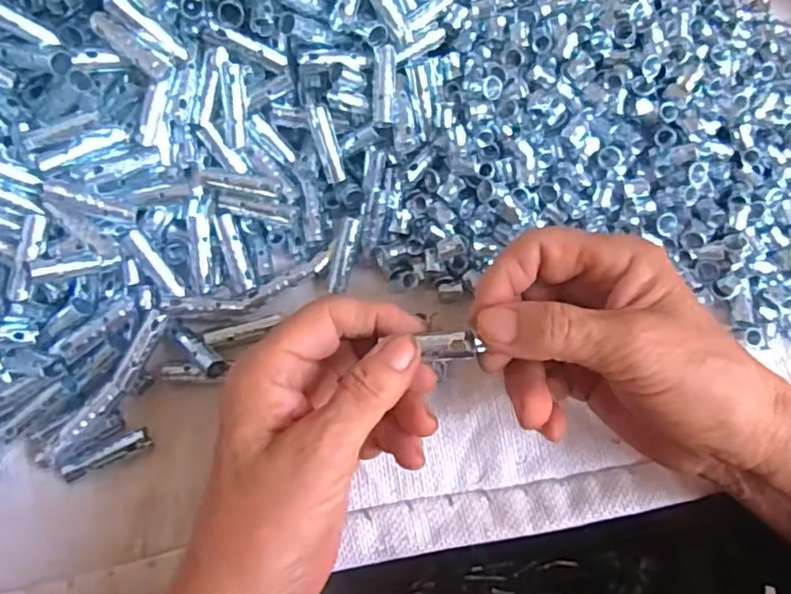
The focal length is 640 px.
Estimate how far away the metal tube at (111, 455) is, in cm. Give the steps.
Edge pixels: (59, 477), (148, 432)
Actual size: about 4.6 cm
Size in pixels = sqrt((148 - 59)^2 + (477 - 432)^2) = 100 px
Depth = focal length * actual size / size in pixels = 640 * 4.6 / 100 = 29.4 cm
